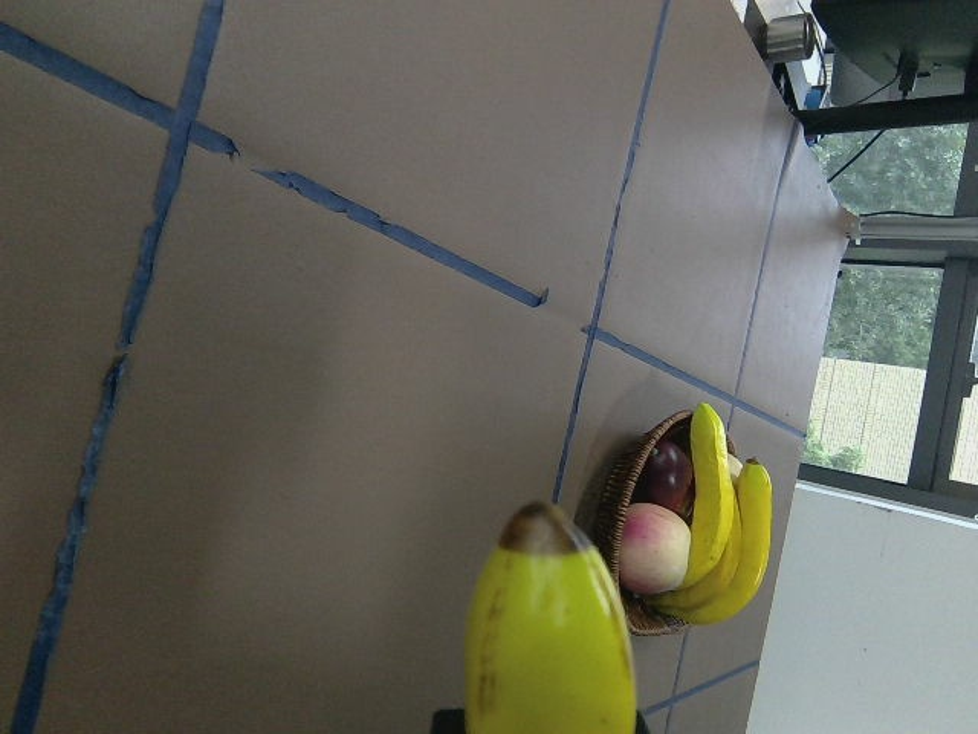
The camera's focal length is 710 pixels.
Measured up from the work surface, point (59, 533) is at 0.00 metres.
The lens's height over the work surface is 0.32 metres.
